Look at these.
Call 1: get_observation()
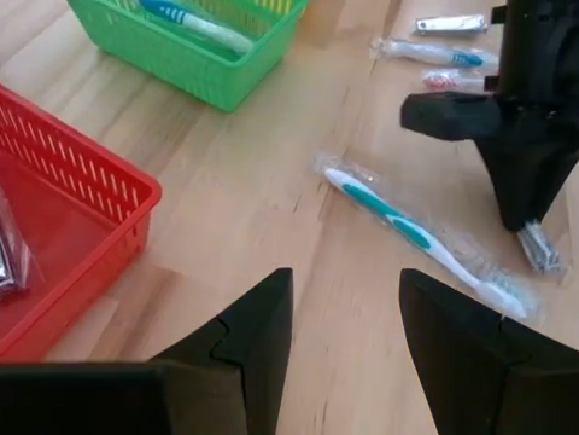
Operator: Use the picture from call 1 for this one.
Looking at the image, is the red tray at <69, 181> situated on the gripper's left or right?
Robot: Left.
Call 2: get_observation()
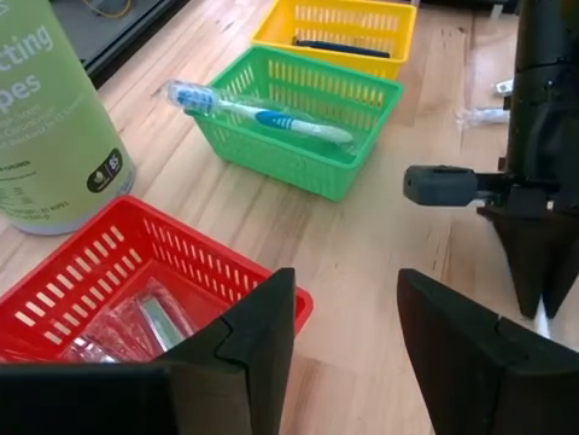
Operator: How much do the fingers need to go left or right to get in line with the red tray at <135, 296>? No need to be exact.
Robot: 5 in left.
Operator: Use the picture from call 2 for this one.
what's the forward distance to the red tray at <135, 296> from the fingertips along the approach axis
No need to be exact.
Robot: 5 in.
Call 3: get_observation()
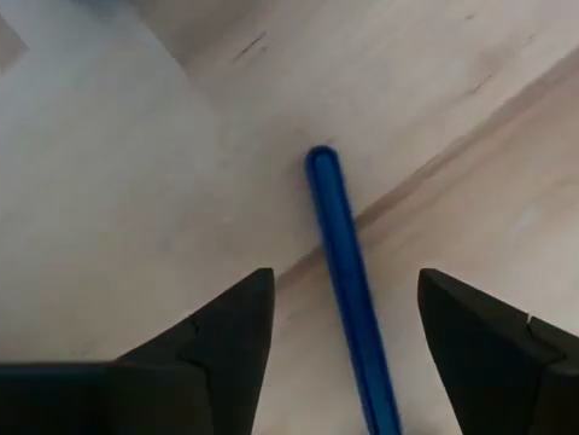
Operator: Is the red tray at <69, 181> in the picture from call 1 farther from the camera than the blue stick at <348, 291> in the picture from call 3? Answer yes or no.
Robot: Yes.
